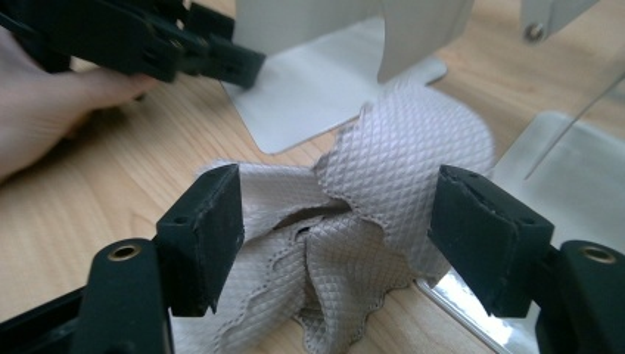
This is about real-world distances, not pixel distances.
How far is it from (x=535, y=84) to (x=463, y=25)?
0.067 metres

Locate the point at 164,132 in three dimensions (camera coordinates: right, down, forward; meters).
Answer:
(-0.094, -0.029, 0.204)

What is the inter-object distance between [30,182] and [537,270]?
9.82 inches

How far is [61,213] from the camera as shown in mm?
176

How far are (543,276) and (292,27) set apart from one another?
0.217m

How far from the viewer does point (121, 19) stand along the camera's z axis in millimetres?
152

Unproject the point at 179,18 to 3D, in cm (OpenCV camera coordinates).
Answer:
(-8.7, -10.4, 20.9)

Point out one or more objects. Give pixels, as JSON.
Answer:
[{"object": "crumpled grey quilted cloth", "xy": [354, 244]}, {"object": "textured cloth", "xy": [383, 177]}]

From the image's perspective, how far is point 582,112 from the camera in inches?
7.24

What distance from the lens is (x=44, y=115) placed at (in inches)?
6.65

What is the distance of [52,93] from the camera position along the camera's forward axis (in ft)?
0.543

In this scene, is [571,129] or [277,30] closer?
[571,129]

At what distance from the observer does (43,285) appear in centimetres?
15.4

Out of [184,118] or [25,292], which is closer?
[25,292]

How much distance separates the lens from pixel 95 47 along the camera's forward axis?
15.7 cm

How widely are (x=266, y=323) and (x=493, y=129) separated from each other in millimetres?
160

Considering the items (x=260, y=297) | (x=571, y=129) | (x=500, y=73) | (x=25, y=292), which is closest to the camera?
(x=260, y=297)

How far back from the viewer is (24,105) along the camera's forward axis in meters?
0.163
